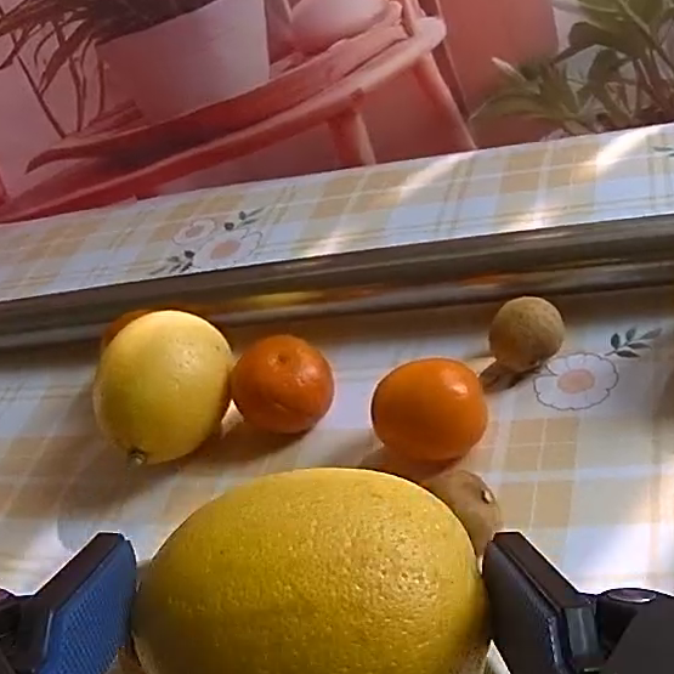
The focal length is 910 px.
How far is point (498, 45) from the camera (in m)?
0.798
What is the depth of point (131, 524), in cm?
34.3
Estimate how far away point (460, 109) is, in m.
0.815
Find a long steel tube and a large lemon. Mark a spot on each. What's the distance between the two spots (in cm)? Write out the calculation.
Long steel tube: at (651, 261), depth ~ 33.0 cm
Large lemon: at (313, 612), depth ~ 11.0 cm
Offset across the image ~ 14.5 cm
Depth offset = 33.0 - 11.0 = 22.0 cm
Straight-line distance = sqrt(offset across the image**2 + depth offset**2) = sqrt(14.5**2 + 22.0**2) = 26.3 cm
